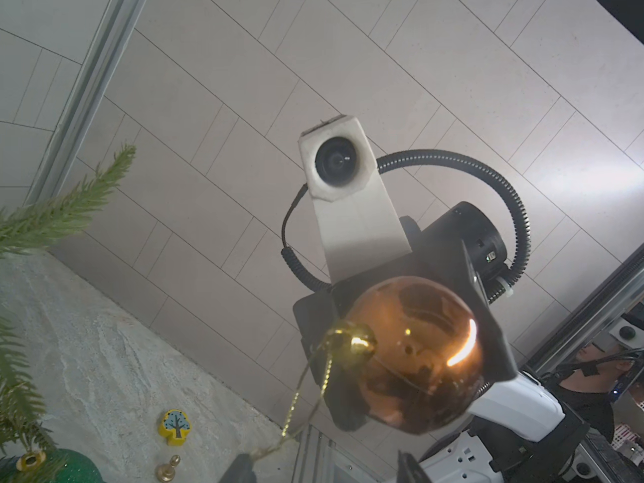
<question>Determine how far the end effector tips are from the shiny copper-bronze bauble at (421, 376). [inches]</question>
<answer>1.4</answer>
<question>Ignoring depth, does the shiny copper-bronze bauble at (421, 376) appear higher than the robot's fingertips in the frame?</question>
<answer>yes</answer>
